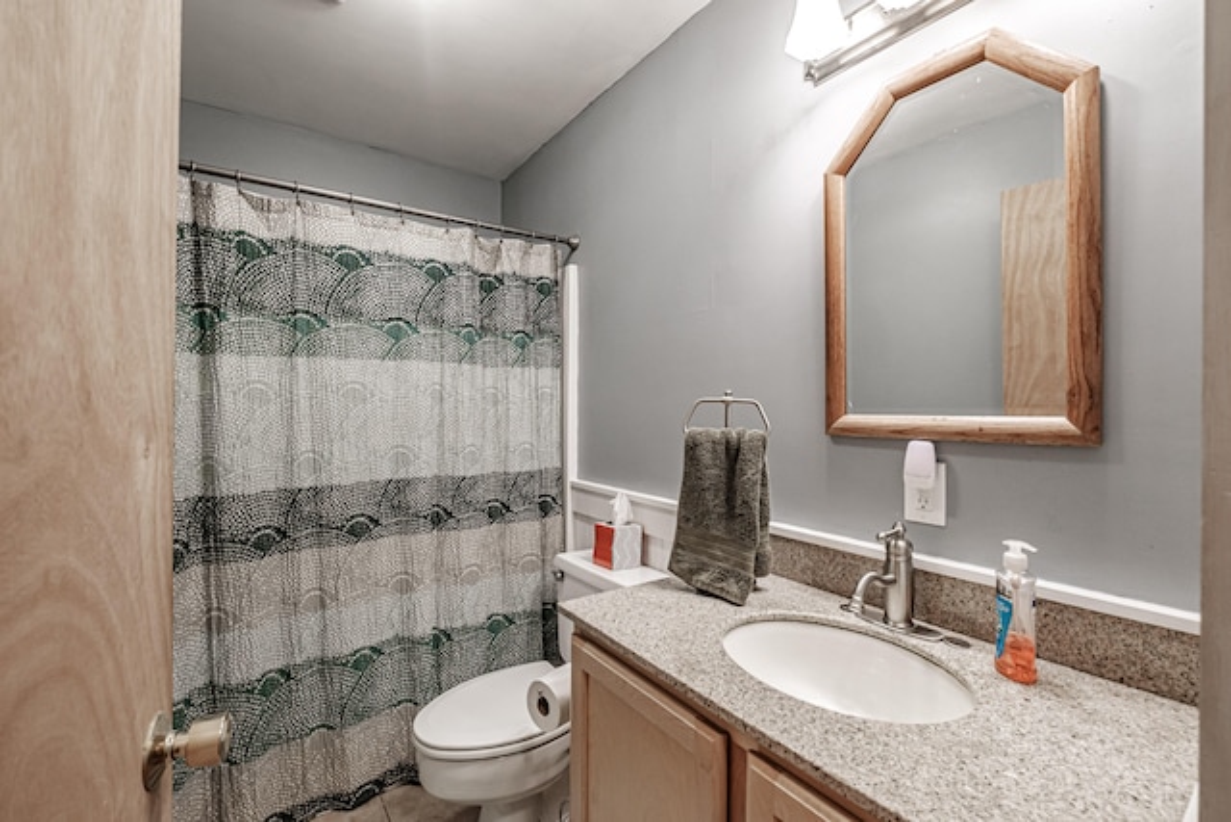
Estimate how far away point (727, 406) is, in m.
1.406
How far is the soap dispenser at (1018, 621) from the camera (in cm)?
84.2
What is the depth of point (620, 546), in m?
1.653
